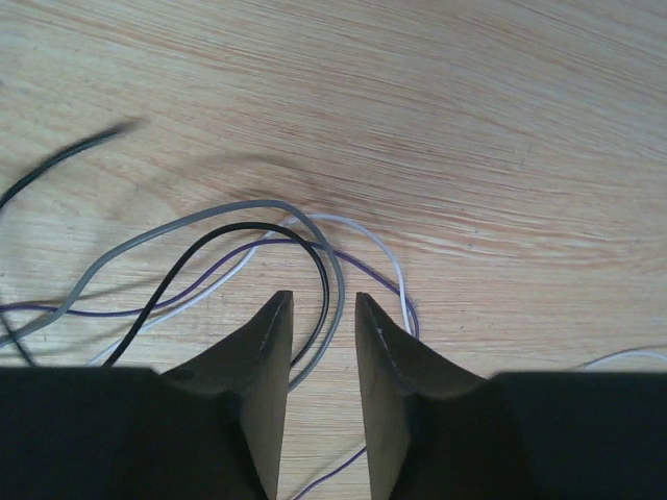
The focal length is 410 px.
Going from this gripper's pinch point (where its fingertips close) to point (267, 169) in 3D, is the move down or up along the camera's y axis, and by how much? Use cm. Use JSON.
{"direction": "up", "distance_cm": 5.0}

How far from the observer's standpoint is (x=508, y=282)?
0.668 ft

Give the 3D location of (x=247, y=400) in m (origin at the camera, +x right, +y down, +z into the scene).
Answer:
(-0.016, 0.027, 0.075)

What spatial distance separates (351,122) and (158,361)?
5.16 inches

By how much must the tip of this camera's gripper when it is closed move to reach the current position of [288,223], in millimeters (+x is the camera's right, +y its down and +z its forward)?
(-14, -30, 17)

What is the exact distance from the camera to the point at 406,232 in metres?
0.180

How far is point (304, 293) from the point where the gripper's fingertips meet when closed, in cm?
3.3

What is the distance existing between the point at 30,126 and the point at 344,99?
0.348 ft

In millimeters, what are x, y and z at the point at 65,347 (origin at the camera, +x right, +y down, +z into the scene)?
(-112, 39, 167)

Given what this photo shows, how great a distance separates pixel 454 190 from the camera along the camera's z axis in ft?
0.578

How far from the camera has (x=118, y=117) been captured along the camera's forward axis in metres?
0.138

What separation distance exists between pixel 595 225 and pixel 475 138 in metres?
0.085

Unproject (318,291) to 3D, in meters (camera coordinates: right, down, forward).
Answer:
(-0.008, 0.017, 0.182)

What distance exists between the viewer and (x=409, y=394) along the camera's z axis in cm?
6.6

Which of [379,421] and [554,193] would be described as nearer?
[379,421]

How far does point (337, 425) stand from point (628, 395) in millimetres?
204

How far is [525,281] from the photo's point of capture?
20.6 centimetres

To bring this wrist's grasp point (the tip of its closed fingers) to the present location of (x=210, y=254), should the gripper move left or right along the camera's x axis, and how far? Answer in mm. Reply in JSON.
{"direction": "left", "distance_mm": 45}

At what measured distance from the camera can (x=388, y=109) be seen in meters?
0.156

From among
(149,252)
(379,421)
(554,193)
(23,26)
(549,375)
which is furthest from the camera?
(554,193)

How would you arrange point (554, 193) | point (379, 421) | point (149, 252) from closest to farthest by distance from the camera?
point (379, 421) < point (149, 252) < point (554, 193)

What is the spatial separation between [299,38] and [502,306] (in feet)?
0.516

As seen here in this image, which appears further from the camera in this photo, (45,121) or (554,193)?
(554,193)

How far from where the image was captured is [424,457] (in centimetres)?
6.1

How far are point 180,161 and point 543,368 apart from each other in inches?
8.72

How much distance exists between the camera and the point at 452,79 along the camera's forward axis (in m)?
0.156
